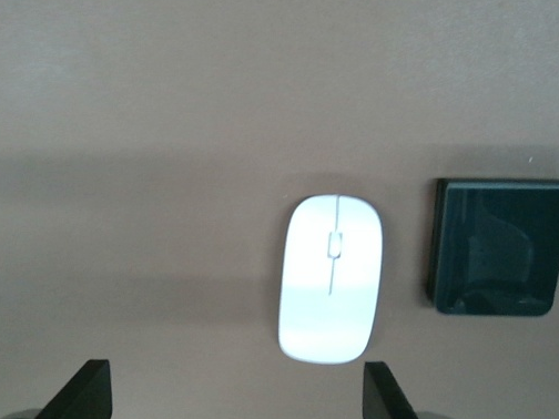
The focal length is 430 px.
Q1. How far does the camera sit from the glossy black phone near column 501, row 245?
A1. 25.3 cm

Q2. Is the spot at pixel column 353, row 95 in front of the spot at pixel column 326, row 369, as seen from the camera?
A2. Yes

Q3. Along the viewing direction, how far away is the white oval mouse near column 332, row 278?
A3. 25.2 cm

Q4. Checking: how far is the white oval mouse near column 332, row 278 from the glossy black phone near column 501, row 245?
A4. 10.1 cm

Q5. Depth estimate for the spot at pixel column 427, row 234, please.
A5. 26.8 cm

